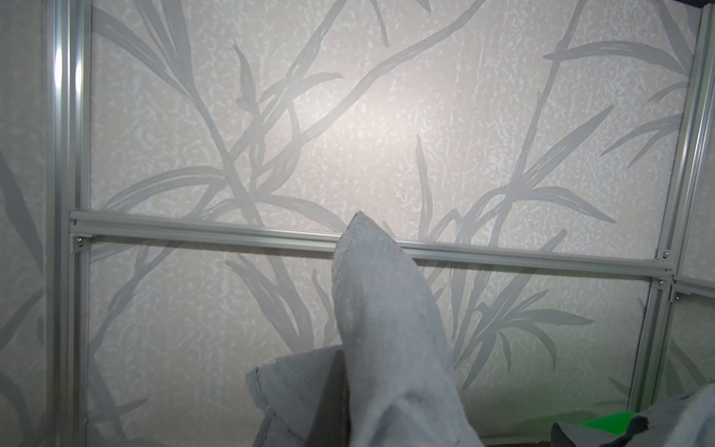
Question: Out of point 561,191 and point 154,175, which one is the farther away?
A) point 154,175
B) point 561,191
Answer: B

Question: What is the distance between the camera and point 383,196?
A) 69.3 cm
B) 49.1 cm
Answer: B

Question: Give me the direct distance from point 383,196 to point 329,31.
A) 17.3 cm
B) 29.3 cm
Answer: B

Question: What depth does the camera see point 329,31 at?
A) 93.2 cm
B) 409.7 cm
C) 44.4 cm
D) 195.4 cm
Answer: C

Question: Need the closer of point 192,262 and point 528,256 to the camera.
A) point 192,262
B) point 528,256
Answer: A

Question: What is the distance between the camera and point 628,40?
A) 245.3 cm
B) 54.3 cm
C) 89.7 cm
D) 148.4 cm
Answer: B

